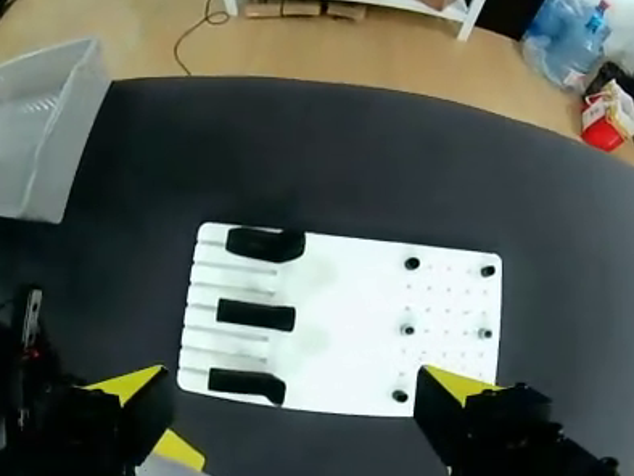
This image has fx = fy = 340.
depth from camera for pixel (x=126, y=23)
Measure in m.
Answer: Roughly 1.393 meters.
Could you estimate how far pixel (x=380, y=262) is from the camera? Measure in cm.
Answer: Roughly 30.3 centimeters.
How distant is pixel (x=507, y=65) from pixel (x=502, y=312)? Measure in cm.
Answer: Roughly 159.3 centimeters.
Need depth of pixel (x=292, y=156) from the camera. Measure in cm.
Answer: Roughly 33.6 centimeters.
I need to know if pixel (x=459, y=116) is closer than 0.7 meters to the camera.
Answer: Yes.
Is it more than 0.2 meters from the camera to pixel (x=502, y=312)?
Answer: Yes.
